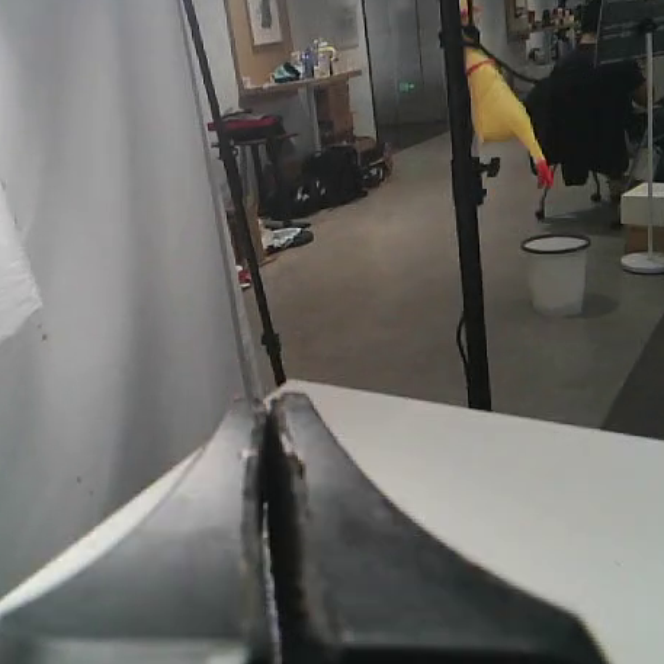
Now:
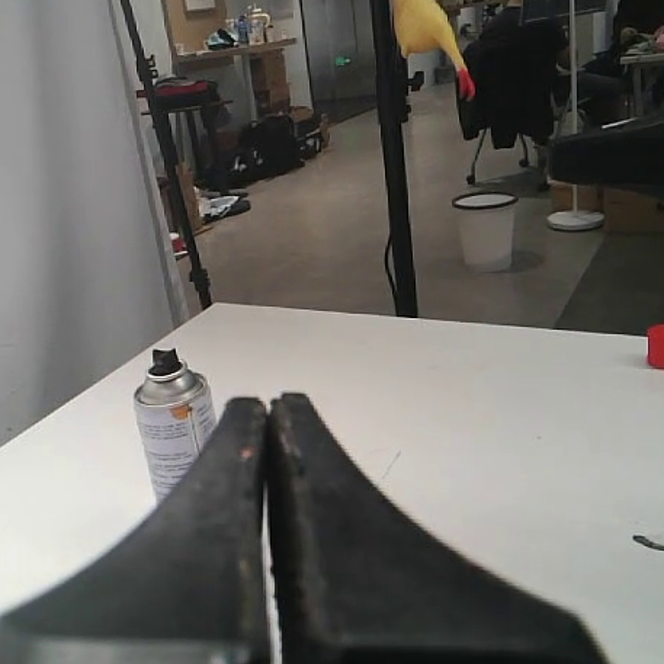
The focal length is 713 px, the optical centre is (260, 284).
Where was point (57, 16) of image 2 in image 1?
[147, 104]
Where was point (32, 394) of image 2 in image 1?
[114, 459]
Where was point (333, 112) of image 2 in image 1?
[396, 139]
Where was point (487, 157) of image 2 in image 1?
[557, 192]
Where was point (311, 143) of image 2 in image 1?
[374, 172]
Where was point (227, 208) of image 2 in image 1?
[290, 239]
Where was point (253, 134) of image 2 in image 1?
[316, 164]
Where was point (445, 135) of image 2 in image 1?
[513, 164]
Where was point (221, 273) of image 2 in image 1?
[285, 309]
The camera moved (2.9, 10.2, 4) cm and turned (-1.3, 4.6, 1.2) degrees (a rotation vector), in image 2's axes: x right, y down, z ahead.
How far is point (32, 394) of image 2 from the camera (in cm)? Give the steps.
Same point in image 1: (114, 459)
Lens distortion: small
With the camera's turn undone = (114, 459) rotated by (1.3, -4.6, -1.2) degrees = (58, 449)
Shift in y = 449 - 394 = 55 px
Pixels from centre = 449 - 284 = 165 px
Depth = (focal length * move down - pixels from centre * move ahead) / shift = (713 * 10.2 - 165 * 4) / 55 = (7272.6 - 660) / 55 = 6612.6 / 55 = 120.2 cm
